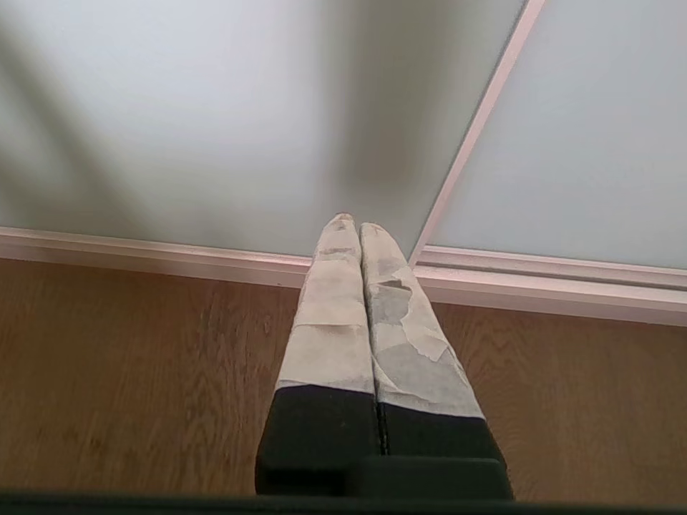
Operator: The wooden floor @ (31, 371) or point (431, 41), farther from camera?
Robot: wooden floor @ (31, 371)
Operator: What's the z-distance of point (385, 140) from the camera? I need it in cm.
Robot: 42.6
Operator: Estimate the distance between the camera and point (24, 156). I need it in cm.
Robot: 48.3
Operator: In terms of depth, which comes first from the camera: point (248, 28) or point (230, 239)?
Robot: point (248, 28)
